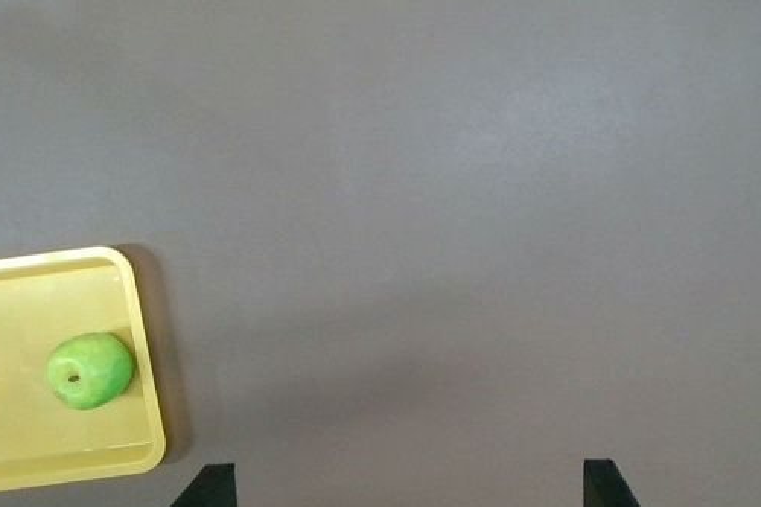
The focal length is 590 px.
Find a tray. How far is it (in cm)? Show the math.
Location: (25, 305)
Edges: (34, 256), (64, 482)
Size in the image = √((64 - 34)² + (482 - 256)²) = 228 px
Real size ≈ 26.2 cm
Distance = focal length · real size / size in the image = 590 · 26.2 / 228 = 67.8 cm
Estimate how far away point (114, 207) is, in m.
0.668
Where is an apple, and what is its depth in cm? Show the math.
Location: (92, 366)
Edges: (72, 340), (107, 399)
Size in the image = √((107 - 72)² + (399 - 340)²) = 69 px
Real size ≈ 7.3 cm
Distance = focal length · real size / size in the image = 590 · 7.3 / 69 = 62.4 cm
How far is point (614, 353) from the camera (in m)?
0.671
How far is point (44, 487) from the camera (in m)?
0.704
